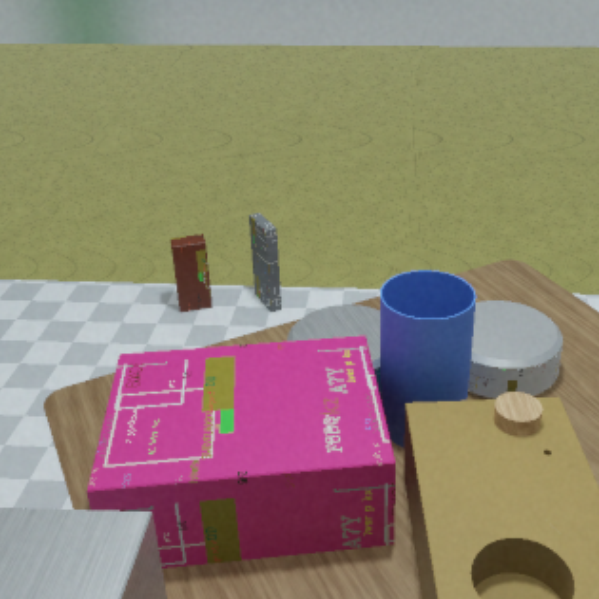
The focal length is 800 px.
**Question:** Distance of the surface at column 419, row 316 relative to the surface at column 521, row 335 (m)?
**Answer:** roughly 0.086 meters

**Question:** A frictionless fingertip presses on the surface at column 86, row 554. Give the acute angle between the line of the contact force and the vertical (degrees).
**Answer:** roughly 0 deg

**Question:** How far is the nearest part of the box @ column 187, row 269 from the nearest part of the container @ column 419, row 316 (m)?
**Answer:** roughly 0.193 meters

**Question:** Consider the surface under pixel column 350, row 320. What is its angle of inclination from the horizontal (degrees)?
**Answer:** roughly 0 deg

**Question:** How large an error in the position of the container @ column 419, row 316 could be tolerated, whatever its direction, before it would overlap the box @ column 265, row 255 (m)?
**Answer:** roughly 0.151 meters

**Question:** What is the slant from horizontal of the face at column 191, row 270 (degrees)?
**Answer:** roughly 90 deg

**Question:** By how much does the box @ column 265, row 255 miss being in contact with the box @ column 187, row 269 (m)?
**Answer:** roughly 0.038 meters

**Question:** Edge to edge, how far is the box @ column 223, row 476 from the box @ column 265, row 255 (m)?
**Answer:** roughly 0.133 meters

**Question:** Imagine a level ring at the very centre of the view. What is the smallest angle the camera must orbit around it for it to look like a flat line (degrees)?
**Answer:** roughly 31 deg

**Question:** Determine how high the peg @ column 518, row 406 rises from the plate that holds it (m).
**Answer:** roughly 0.011 meters

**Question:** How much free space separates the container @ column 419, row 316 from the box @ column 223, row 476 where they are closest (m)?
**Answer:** roughly 0.007 meters

